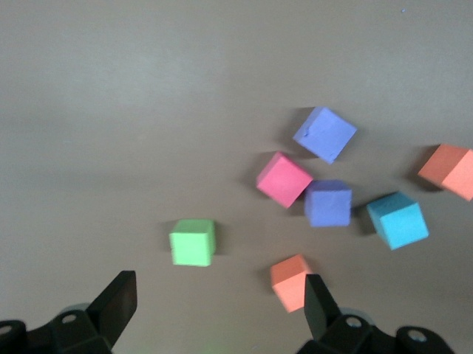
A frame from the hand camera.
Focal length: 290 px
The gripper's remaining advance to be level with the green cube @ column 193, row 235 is 30 centimeters.
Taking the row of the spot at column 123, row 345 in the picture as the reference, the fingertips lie above it.
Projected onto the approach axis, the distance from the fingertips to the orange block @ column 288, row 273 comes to 32 centimeters.
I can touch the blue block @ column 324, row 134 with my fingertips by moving 13 centimeters to the right, 11 centimeters up and 26 centimeters forward.
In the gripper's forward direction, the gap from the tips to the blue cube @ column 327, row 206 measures 28 centimeters.
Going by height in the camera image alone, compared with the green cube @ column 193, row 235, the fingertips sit lower.
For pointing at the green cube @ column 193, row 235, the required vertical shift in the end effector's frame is down.
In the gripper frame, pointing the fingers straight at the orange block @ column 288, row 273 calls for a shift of 10 centimeters to the right and 13 centimeters down.
